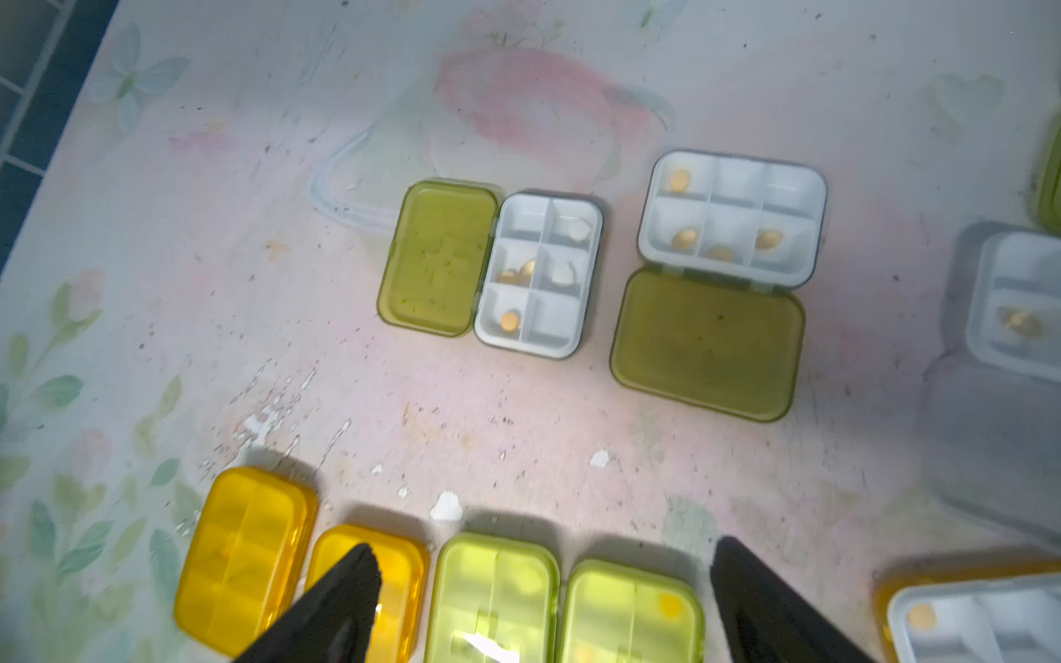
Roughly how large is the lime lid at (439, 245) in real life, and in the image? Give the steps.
True span ≈ 10.3 cm
Edges: (420, 330), (454, 183)
Span in pixels = √((454 − 420)² + (330 − 183)²) = 151 px
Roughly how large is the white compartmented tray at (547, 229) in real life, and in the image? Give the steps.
True span ≈ 9.7 cm
Edges: (523, 350), (554, 196)
Span in pixels = √((554 − 523)² + (350 − 196)²) = 157 px
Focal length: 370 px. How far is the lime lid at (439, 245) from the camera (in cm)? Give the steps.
Depth = focal length × true span ÷ span in pixels = 370 × 10.3 ÷ 151 = 25.2 cm
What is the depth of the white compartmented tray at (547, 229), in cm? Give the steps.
Depth = focal length × true span ÷ span in pixels = 370 × 9.7 ÷ 157 = 22.9 cm
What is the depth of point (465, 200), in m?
0.27
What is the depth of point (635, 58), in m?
0.27
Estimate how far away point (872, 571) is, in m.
0.19
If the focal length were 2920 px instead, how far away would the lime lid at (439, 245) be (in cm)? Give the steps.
Depth = focal length × true span ÷ span in pixels = 2920 × 10.3 ÷ 151 = 199.2 cm
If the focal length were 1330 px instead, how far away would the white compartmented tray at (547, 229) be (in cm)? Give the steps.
Depth = focal length × true span ÷ span in pixels = 1330 × 9.7 ÷ 157 = 82.2 cm
